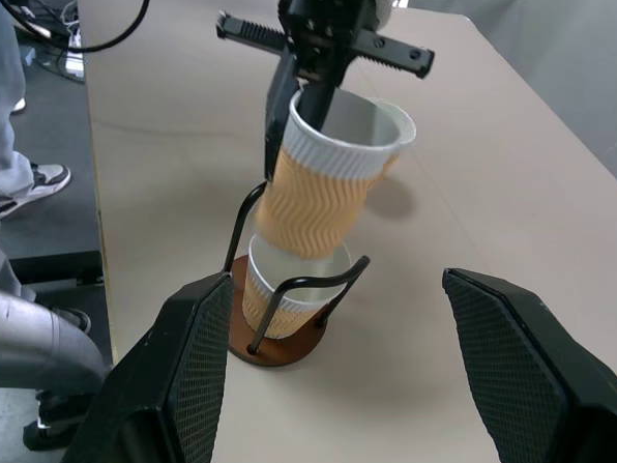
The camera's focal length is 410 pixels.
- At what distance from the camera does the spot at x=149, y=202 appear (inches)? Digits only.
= 14.7
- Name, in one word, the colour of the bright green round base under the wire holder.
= Brown
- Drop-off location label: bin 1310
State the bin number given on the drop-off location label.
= The drop-off location is bin 1310.
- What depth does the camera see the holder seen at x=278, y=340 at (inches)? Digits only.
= 13.0
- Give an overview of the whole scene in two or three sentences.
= A pale tabletop fills most of the view, with paper cups being handled by a black gripper near a small holder. Two dark textured fingers reach in from the bottom of the frame. On the left, beyond the table edge, there are cables, a grey floor and part of a person wearing sneakers.
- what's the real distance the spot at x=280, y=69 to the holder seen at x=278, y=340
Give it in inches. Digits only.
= 8.1
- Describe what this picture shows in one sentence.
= A black gripper holds a ribbed paper cup above another cup that sits in a holder with a brown base and black curved rods on a pale tabletop.
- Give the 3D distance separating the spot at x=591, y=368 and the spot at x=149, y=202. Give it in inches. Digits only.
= 14.5
